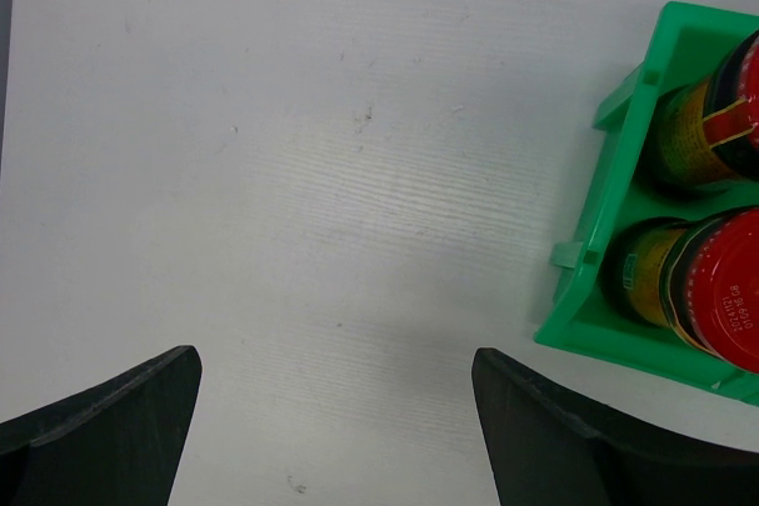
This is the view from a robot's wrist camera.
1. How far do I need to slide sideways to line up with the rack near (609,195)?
13 cm to the right to line up with the rack near (609,195).
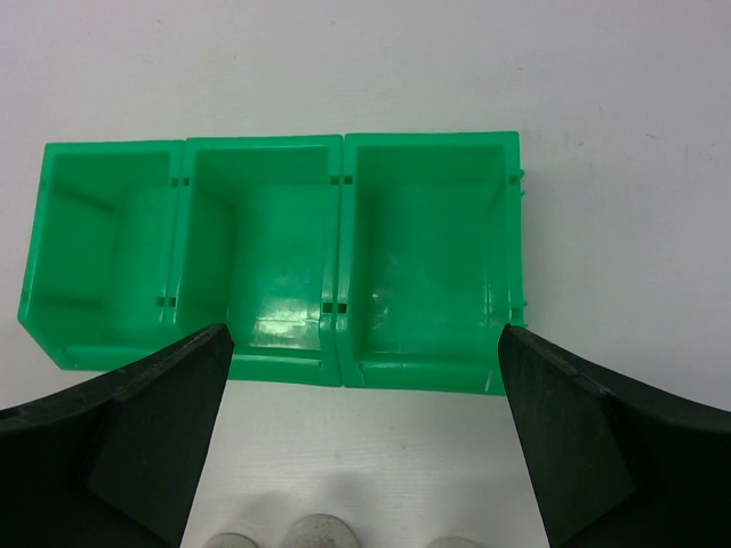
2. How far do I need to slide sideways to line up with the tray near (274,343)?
7 cm to the left to line up with the tray near (274,343).
